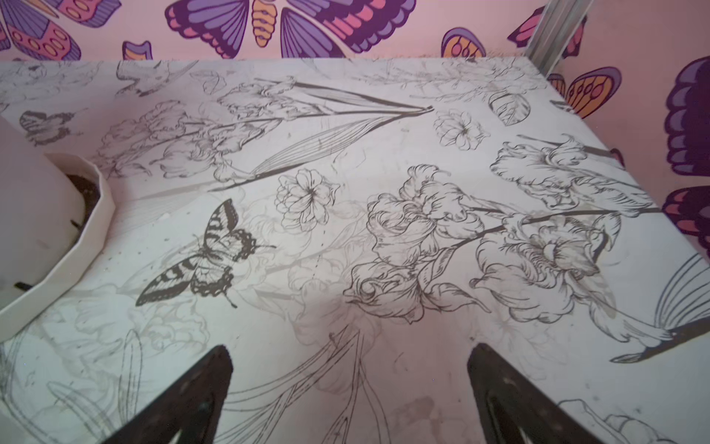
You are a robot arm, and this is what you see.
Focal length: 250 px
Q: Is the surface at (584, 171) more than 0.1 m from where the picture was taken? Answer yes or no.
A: yes
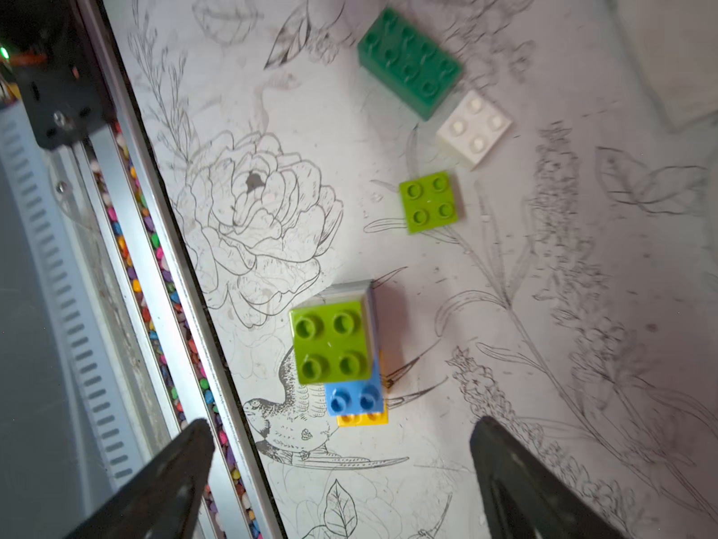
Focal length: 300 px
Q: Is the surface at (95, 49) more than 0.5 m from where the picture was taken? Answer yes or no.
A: no
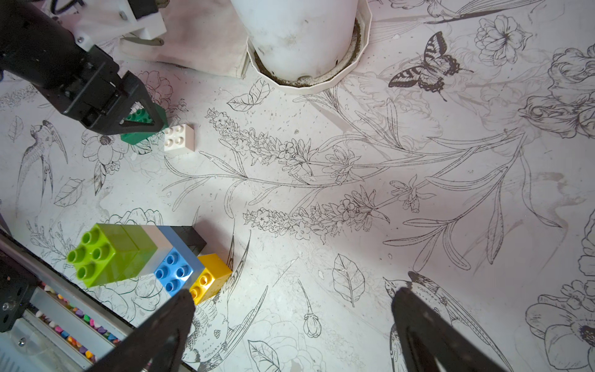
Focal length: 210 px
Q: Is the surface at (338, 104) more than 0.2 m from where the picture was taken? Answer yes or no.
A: yes
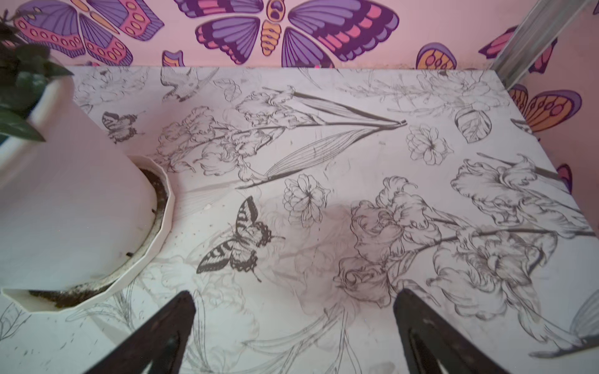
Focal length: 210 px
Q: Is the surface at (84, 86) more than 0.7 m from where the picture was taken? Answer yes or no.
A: no
